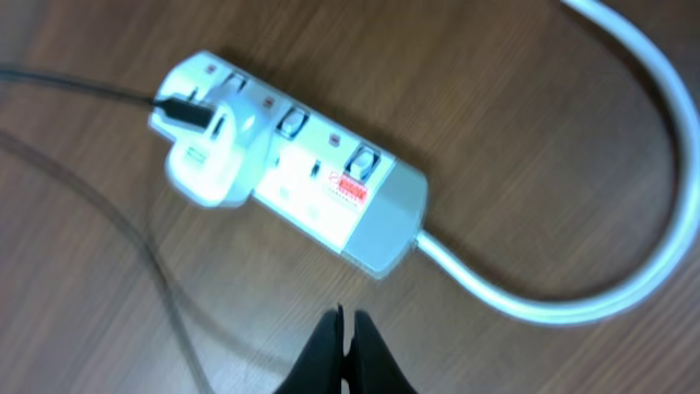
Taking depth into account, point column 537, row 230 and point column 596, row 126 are 6.6 cm apart.
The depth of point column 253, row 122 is 20.3 cm.
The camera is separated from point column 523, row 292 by 20.6 cm.
